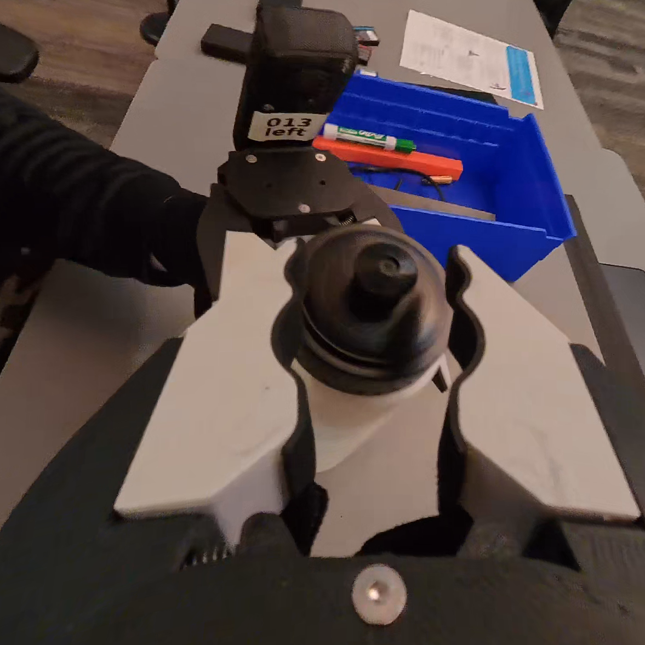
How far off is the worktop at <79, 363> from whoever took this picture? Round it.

Roughly 40 cm.

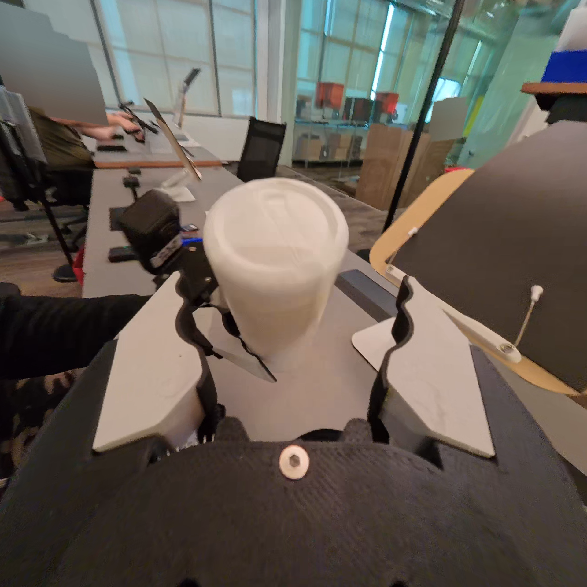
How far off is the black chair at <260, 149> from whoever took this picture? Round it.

Roughly 166 cm.

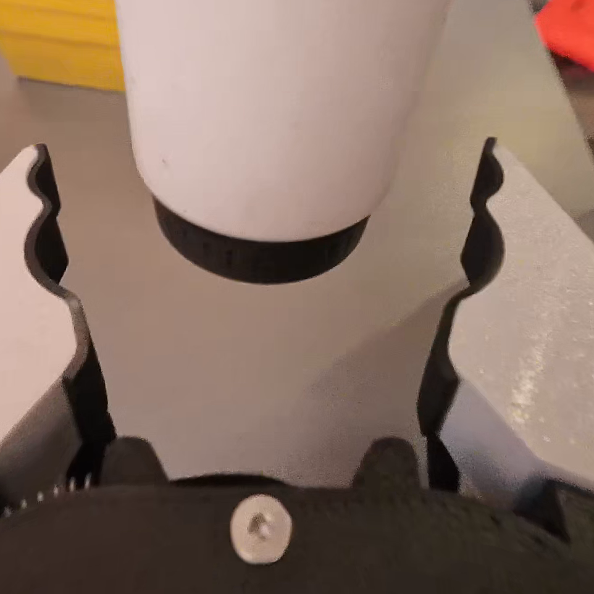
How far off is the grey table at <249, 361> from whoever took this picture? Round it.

Roughly 28 cm.

